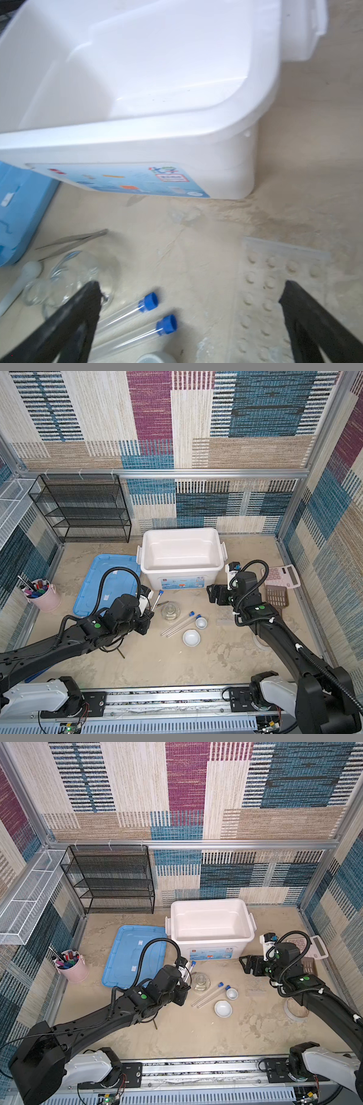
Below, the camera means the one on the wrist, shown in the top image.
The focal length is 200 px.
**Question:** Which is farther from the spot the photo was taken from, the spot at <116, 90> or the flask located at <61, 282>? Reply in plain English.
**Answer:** The spot at <116, 90> is the more distant one.

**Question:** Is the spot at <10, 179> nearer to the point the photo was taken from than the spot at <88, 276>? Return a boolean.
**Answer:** False

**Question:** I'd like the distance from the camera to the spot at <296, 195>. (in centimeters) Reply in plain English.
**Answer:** Estimated at 22.3 cm.

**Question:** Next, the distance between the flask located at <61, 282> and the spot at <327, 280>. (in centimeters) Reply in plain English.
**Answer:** Somewhere around 26.8 cm.

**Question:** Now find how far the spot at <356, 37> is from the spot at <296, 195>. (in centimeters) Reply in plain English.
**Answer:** I get 22.9 cm.

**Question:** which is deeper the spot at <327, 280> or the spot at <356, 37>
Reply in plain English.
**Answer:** Farther: the spot at <356, 37>

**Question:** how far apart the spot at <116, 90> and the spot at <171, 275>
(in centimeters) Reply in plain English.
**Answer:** I get 32.1 cm.

